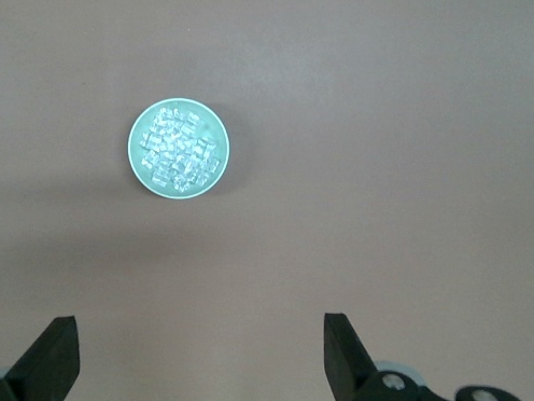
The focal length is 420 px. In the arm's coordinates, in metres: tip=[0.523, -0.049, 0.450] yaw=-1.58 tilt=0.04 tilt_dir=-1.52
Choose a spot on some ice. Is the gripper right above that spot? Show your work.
Ice: pixel (178, 150)
Spot straight below the gripper: (206, 179)
Error right in the image ≈ -0.039 m
Error up in the image ≈ 0.039 m
Image right, in the arm's axes = (cos(yaw), sin(yaw)) = (cos(-1.58), sin(-1.58)) = (-0.009, -1.000)
Image up, in the arm's axes = (-sin(yaw), cos(yaw)) = (1.000, -0.009)
Move = error right * image right + error up * image up = -0.039 * (-0.009, -1.000) + 0.039 * (1.000, -0.009) = (0.039, 0.039) m
New position = tip + move = (0.523, -0.049) + (0.039, 0.039) = (0.562, -0.010) m
Distance to move = sqrt(0.039^2 + 0.039^2) = 0.055 m
Lined up (within 0.02 m)? 0.055 >= 0.02, so no
